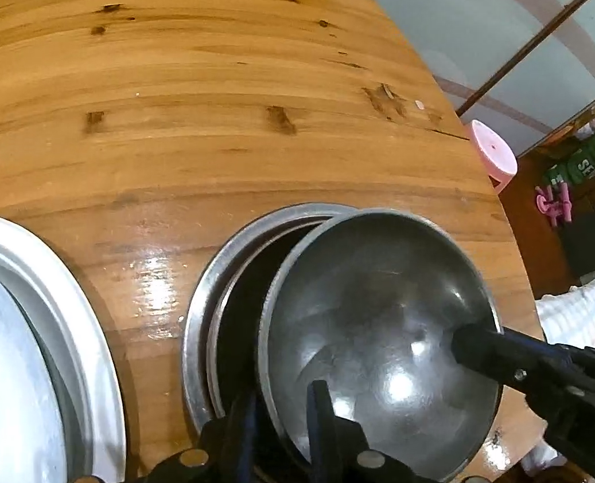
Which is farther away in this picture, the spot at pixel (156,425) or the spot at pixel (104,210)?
The spot at pixel (104,210).
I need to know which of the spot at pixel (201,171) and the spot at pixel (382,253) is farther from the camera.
The spot at pixel (201,171).
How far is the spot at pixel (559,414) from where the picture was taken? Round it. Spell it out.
Seven centimetres.
